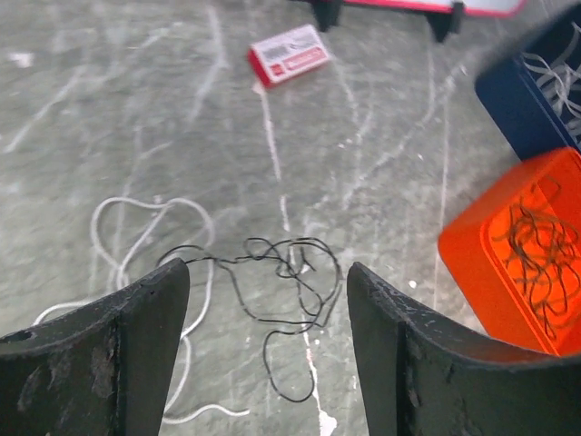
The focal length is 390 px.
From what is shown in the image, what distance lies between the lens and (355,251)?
35.0 centimetres

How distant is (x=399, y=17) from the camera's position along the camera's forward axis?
1.422 feet

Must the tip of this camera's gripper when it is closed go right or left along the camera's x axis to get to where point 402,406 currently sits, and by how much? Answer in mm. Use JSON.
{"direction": "right", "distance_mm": 32}

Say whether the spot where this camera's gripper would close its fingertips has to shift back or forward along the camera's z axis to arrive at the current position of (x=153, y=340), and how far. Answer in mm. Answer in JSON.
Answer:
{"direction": "back", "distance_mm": 42}

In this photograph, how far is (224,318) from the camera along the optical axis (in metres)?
0.292

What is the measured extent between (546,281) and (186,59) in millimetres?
435

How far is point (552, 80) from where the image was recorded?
0.520m

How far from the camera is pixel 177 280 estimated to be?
0.131 m

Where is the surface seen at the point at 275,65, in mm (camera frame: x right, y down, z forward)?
(-13, -130, 336)

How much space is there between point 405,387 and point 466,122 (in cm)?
42.7

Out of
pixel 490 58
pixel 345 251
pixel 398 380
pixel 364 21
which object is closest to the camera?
pixel 398 380

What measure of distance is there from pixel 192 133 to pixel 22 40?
0.436ft

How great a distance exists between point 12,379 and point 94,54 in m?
0.303

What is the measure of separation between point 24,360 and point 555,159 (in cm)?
46.6

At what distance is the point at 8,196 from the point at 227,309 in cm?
16.6

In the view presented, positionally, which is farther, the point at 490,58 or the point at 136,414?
the point at 490,58

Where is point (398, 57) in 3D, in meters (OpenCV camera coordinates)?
(0.115, -0.171, 0.419)

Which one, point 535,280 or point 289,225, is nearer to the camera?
point 289,225

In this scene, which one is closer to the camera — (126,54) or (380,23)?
(126,54)

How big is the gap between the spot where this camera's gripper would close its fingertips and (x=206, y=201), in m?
0.169

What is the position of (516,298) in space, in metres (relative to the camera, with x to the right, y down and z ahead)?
(0.197, 0.070, 0.343)

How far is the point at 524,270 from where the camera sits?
1.387 ft

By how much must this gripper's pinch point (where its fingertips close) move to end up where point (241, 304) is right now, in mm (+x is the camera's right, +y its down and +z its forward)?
(-29, 48, 150)

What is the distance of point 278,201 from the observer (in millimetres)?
329

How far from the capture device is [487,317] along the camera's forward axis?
1.251ft

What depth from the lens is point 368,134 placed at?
382mm

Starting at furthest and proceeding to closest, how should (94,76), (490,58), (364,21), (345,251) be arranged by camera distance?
(490,58) → (364,21) → (345,251) → (94,76)
